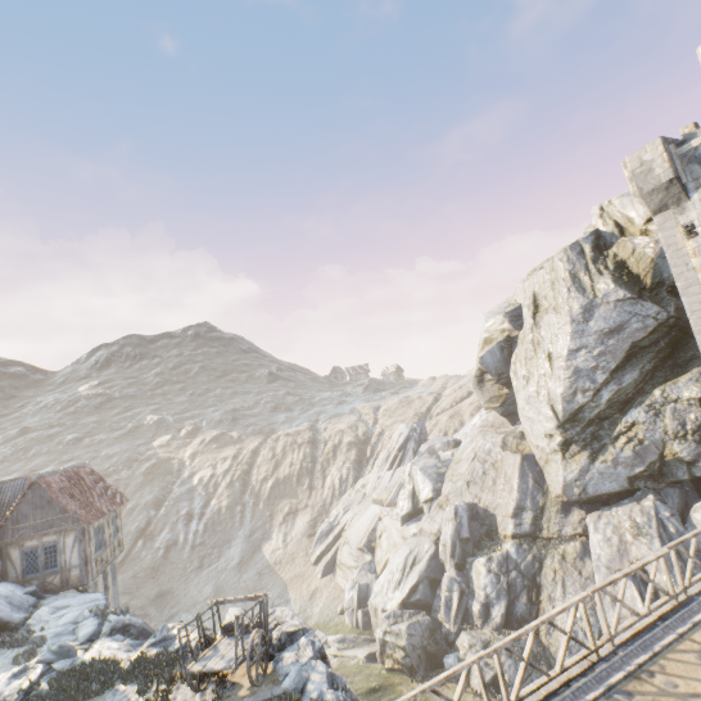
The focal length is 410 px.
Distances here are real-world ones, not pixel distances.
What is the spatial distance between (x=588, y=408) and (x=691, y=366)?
4812 millimetres

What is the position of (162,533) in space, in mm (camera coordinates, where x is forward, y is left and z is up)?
(47175, 21448, -20733)

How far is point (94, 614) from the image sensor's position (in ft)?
54.6

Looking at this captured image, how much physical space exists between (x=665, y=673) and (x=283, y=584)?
117ft

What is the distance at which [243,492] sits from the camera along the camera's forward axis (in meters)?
54.0

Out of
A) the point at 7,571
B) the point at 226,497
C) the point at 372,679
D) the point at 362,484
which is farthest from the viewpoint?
the point at 226,497

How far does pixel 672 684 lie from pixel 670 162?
1822cm

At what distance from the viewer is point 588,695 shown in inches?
326

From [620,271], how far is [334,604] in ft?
103

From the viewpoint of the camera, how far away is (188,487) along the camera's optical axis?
2198 inches

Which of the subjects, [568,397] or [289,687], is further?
[568,397]

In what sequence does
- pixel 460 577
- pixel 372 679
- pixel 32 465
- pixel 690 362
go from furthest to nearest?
pixel 32 465
pixel 460 577
pixel 372 679
pixel 690 362

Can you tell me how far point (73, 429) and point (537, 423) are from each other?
3295 inches

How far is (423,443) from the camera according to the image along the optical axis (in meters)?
41.3

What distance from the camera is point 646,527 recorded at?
784 inches

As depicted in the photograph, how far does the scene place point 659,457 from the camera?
799 inches

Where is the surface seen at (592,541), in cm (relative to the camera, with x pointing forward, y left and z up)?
(2190, -1241, -977)

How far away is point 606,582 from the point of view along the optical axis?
9726mm

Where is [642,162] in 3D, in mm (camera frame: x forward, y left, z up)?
(17967, -12782, 8265)

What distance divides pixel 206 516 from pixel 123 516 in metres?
10.5

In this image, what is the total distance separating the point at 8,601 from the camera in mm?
18148

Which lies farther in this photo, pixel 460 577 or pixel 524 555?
pixel 460 577

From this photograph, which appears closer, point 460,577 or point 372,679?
point 372,679
